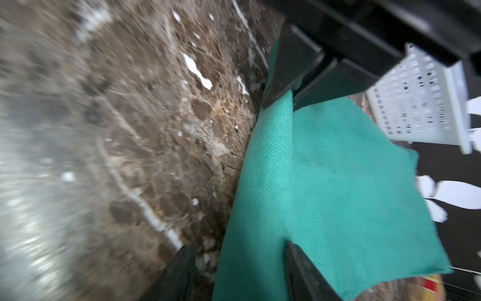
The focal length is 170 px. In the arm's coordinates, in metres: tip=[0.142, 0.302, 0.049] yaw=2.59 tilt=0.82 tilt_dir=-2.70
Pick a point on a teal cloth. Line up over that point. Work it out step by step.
Teal cloth: at (328, 192)
Where the gripper would land: (223, 240)
Error right in the picture ≈ 0.123 m
Error up in the picture ≈ 0.029 m
Picture right, in the arm's axes = (cos(yaw), sin(yaw)) = (cos(2.59), sin(2.59)) = (-0.852, 0.524)
Picture up, in the arm's axes = (-sin(yaw), cos(yaw)) = (-0.524, -0.852)
Move = error right · picture right + error up · picture up = 0.123 · (-0.852, 0.524) + 0.029 · (-0.524, -0.852) = (-0.120, 0.040) m
New position = tip + move = (0.142, 0.302) + (-0.120, 0.040) = (0.022, 0.342) m
Length of the move = √((-0.120)² + 0.040²) = 0.126 m
Lined up already (within 0.02 m)? 0.126 ≥ 0.02, so no
